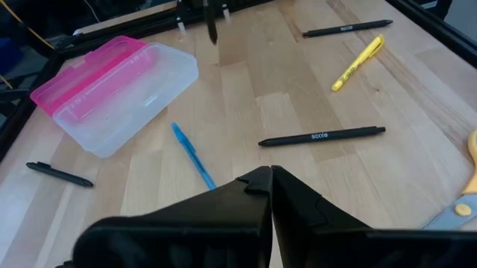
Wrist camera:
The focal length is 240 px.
sideways offset the yellow marker at pixel (376, 44) vs gripper
Around 0.193 m to the right.

What is the depth gap between the gripper fingertips and the blue pen at pixel (181, 137), along the approach direction only?
Around 0.215 m forward.

Robot, how far forward along the tool axis is the black pen at pixel (40, 167) from your fingertips?
Roughly 0.220 m ahead of the tips.

With 0.5 m more along my pointing direction, would I still be short of the yellow marker at pixel (376, 44)? Return a boolean.
false

In this picture, the black pen at pixel (40, 167) is left of the gripper or right?
The black pen at pixel (40, 167)? left.

How far vertically does the yellow marker at pixel (376, 44) sit from the gripper's forward line, in the gripper's own frame?
Go 0.063 m up.

